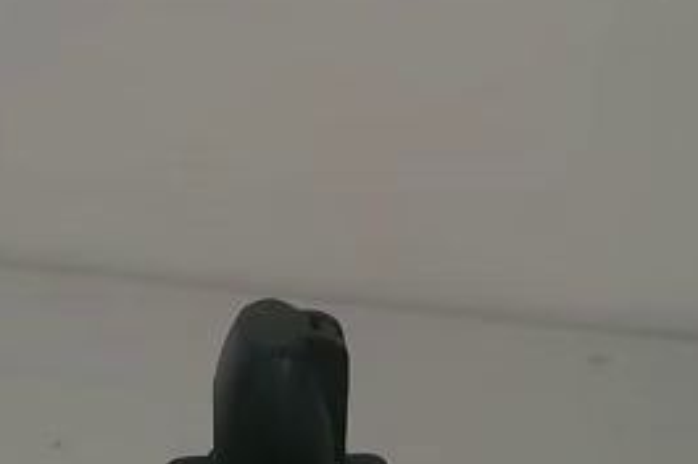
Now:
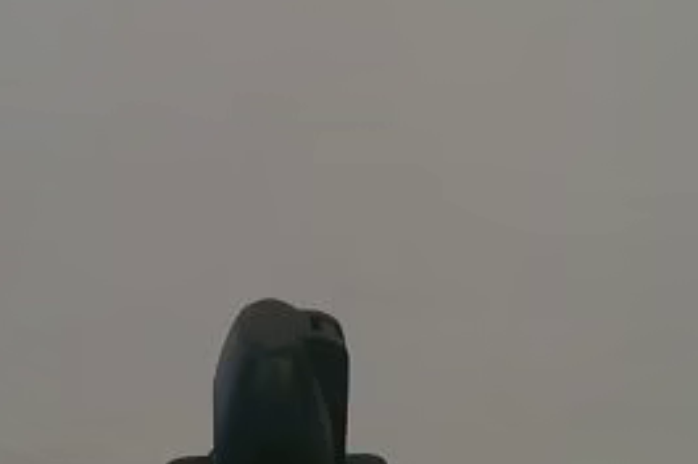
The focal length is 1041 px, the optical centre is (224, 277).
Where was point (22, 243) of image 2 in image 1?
out of view
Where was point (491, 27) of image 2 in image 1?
out of view
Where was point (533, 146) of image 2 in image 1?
out of view
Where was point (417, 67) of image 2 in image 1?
out of view
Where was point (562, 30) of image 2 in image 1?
out of view
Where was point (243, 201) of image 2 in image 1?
out of view
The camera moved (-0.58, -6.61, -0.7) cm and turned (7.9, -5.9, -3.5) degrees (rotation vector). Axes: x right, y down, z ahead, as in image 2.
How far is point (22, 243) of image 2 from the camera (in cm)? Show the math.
Same point in image 1: out of view, so can't triangulate
Depth ≈ 59.3 cm
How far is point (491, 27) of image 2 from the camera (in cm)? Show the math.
Same point in image 1: out of view, so can't triangulate
Depth ≈ 46.6 cm
